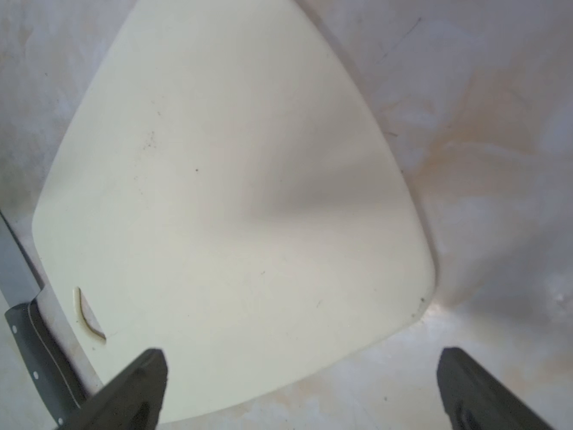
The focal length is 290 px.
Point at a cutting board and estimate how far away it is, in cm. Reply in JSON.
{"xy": [227, 223], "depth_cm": 15.0}
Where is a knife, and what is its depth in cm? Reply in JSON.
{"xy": [58, 385], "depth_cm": 25.8}
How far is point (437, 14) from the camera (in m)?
0.092
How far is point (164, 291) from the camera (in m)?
0.183
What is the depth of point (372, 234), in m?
0.117
